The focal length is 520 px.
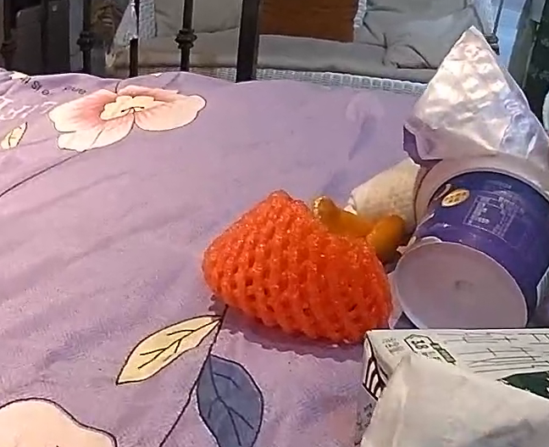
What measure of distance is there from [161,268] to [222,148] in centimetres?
15.4

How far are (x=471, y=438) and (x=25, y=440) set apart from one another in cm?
15.9

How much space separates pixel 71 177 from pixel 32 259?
10.6 centimetres

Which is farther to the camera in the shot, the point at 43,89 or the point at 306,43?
the point at 306,43

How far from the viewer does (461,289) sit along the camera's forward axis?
20.6cm

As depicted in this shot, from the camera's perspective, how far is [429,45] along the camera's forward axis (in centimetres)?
140.0

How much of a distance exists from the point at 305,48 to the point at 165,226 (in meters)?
1.363

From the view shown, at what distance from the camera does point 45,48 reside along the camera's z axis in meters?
1.008

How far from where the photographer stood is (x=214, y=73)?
1.420 metres

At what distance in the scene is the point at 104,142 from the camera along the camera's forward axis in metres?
0.417

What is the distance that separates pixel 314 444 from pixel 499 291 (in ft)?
0.315

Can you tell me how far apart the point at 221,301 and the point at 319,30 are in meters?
1.648

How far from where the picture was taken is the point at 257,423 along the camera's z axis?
0.181 m

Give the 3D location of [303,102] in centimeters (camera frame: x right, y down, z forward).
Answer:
(2.3, -11.2, 47.7)

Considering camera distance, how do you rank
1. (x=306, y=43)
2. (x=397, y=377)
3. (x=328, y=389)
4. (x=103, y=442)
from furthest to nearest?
(x=306, y=43) → (x=328, y=389) → (x=103, y=442) → (x=397, y=377)

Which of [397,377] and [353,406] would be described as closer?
[397,377]

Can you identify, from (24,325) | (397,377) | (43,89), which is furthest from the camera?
(43,89)

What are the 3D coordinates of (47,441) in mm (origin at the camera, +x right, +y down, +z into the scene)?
(-89, 73, 169)

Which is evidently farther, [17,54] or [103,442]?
[17,54]

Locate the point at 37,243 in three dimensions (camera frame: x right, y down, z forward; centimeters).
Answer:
(-14.3, 0.4, 29.0)

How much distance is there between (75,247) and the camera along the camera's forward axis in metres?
0.286

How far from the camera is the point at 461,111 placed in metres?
0.219

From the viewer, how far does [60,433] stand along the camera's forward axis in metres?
0.174
